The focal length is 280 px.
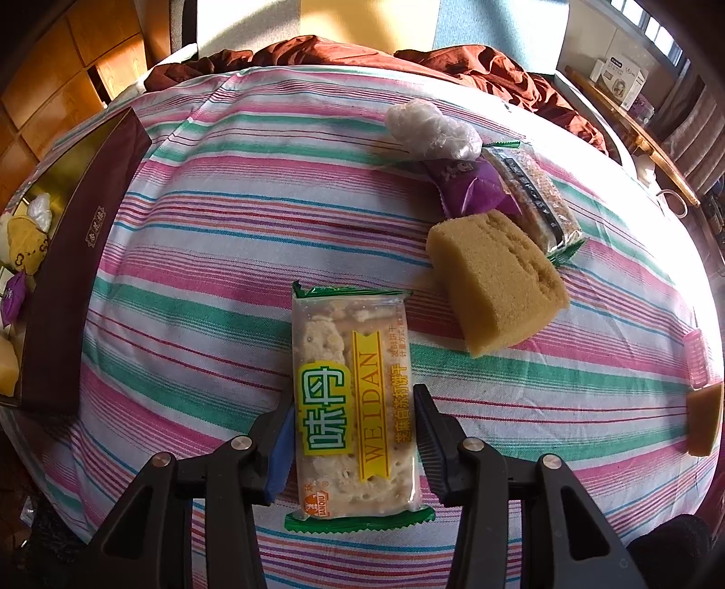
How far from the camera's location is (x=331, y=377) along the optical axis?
0.340ft

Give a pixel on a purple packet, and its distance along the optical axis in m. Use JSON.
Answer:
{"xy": [471, 186], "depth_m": 0.139}

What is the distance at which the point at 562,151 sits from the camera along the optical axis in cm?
21.4

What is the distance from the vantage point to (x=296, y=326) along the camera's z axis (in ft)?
0.36

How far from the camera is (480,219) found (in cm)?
13.3

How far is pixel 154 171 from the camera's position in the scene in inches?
6.88

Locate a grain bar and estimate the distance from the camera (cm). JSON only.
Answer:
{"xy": [531, 194], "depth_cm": 15.3}

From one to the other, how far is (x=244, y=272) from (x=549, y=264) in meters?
0.17

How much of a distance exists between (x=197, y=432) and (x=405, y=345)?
4.22 inches

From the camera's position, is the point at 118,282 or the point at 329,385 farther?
the point at 118,282

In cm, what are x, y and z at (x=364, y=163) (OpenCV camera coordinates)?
(0.6, -10.8, 17.5)

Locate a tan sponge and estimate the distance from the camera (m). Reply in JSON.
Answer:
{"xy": [493, 280], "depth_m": 0.110}

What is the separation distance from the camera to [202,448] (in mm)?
109

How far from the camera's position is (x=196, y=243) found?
0.482ft

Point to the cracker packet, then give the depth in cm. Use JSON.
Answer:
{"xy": [353, 353], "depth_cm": 10.7}

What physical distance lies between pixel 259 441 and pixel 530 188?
21.6 centimetres

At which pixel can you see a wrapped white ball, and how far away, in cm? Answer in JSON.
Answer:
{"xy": [429, 128], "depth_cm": 15.0}

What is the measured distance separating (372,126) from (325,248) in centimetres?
13.1

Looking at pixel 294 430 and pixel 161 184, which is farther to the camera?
pixel 161 184

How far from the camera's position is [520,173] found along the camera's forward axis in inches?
6.22

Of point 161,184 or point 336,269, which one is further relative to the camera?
point 161,184

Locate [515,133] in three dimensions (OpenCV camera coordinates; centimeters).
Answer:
(16.9, -19.4, 21.2)
